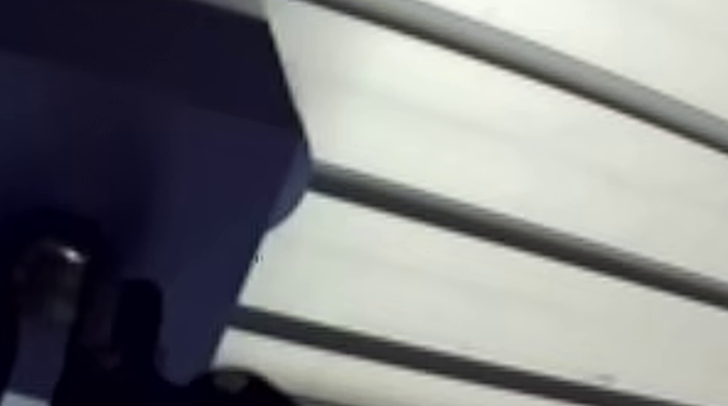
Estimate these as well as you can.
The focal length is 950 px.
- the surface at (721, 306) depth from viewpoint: 310 millimetres
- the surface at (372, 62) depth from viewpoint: 243 millimetres
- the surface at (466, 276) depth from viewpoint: 281 millimetres
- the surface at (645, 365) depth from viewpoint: 312 millimetres
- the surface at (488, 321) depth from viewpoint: 291 millimetres
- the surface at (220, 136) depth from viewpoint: 172 millimetres
